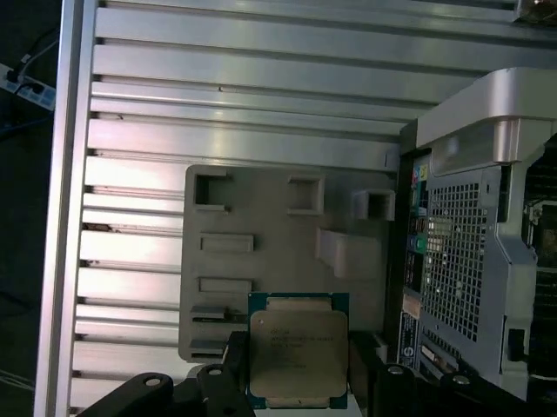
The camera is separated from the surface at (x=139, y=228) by 14 inches.
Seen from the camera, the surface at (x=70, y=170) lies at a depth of 14 inches.
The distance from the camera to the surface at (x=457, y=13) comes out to 14 inches.
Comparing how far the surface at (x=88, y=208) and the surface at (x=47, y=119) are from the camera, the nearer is the surface at (x=88, y=208).
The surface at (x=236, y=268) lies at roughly 14 inches from the camera.
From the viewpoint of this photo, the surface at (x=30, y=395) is 46 inches away.
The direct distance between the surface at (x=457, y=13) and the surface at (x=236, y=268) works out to 14 inches.
